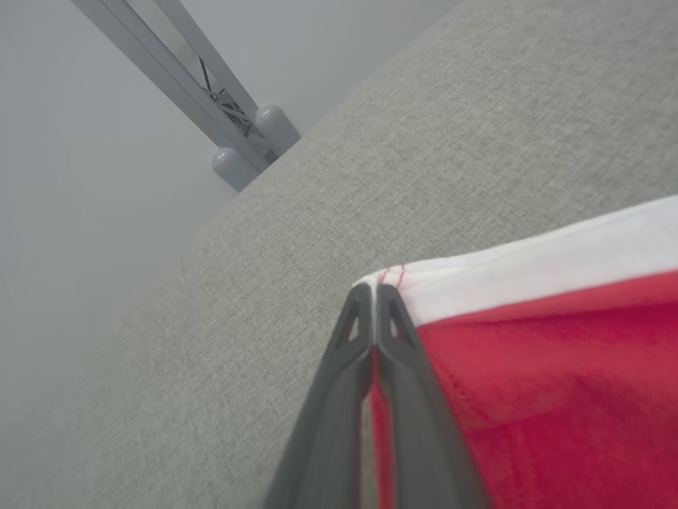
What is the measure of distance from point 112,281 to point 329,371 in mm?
487

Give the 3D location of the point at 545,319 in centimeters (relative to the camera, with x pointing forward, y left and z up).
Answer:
(9.2, -5.9, -1.9)

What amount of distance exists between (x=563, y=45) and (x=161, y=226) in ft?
1.49

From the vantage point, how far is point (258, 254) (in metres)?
0.17

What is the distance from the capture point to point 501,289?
0.10 m

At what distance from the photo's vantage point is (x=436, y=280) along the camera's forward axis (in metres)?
0.11

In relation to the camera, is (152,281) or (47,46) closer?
(152,281)

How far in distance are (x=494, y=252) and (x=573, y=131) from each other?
59mm

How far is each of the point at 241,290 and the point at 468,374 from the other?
10.7 cm

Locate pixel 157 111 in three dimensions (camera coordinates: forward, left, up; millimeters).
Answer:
(385, 187, 148)

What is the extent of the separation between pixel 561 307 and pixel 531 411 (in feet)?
0.10

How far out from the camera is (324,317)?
0.13 meters

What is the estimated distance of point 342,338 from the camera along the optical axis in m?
0.09

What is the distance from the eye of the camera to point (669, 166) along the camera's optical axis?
0.10 m

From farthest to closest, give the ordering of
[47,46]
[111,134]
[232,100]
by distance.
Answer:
1. [232,100]
2. [111,134]
3. [47,46]

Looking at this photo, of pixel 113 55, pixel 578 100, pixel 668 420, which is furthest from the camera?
pixel 113 55

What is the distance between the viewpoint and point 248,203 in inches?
7.75

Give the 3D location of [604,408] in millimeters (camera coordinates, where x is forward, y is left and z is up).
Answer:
(76, -66, -39)

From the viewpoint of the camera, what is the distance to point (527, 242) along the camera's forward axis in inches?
4.24

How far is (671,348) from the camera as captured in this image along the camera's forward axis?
75mm

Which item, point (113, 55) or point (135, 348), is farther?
point (113, 55)

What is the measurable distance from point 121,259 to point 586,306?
0.50 meters

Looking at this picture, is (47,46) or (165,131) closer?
(47,46)
